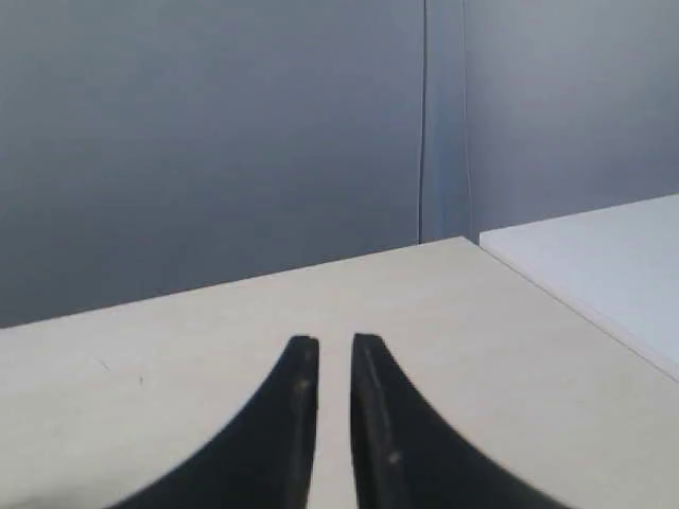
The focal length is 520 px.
The spot at pixel (616, 182): less than 200 centimetres from camera?
1) Yes
2) No
=> 1
Between the spot at pixel (83, 60) and the spot at pixel (499, 189), which is nearer the lens?
1) the spot at pixel (499, 189)
2) the spot at pixel (83, 60)
=> 2
I want to know how far the spot at pixel (16, 456) is from the camera.
1) 21.5 centimetres
2) 43.2 centimetres
=> 2
Can you tell if the spot at pixel (59, 320) is closer to the camera than the spot at pixel (310, 19)?
1) No
2) Yes
=> 2
What's the z-distance of the spot at pixel (381, 157) from the camera?
1) 50.6 centimetres
2) 102.0 centimetres
3) 414.7 centimetres
4) 205.7 centimetres
=> 2
How far do you reckon the spot at pixel (83, 60) is from the spot at pixel (59, 320)?
1) 73.9 centimetres
2) 41.6 centimetres
=> 2
